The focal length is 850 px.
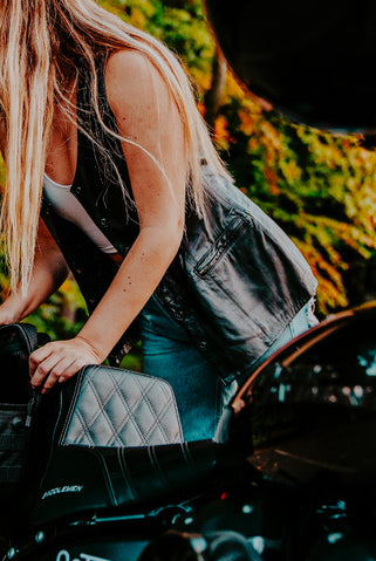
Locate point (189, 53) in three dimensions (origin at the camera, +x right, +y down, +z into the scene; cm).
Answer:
(1, -213, 786)

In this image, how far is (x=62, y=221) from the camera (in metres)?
2.10

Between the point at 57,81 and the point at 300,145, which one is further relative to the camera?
the point at 300,145

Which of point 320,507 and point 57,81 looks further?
point 57,81

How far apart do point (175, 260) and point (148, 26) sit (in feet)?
19.6

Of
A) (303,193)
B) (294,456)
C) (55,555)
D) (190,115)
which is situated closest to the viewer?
(294,456)

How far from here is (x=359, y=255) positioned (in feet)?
32.0

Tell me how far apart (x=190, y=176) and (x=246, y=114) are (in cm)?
611

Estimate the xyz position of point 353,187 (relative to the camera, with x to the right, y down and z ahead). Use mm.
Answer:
(1516, -853, 7852)

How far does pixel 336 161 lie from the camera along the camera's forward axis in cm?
775

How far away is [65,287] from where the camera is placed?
7.50 metres

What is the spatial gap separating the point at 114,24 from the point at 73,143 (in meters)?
0.29

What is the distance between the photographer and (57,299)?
27.6ft

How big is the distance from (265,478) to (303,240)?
6727 mm

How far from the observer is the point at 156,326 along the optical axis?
2.11 m

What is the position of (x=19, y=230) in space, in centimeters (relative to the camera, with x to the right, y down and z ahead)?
(-38, -11, 190)

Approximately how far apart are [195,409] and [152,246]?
20.9 inches

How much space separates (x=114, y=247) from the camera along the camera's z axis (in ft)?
6.75

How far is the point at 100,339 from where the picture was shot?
168cm

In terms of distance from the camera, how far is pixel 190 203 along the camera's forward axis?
6.36 ft

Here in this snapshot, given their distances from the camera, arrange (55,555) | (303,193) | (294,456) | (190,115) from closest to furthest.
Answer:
(294,456)
(55,555)
(190,115)
(303,193)

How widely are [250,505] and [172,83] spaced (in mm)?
983

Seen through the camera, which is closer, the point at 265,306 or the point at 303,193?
the point at 265,306
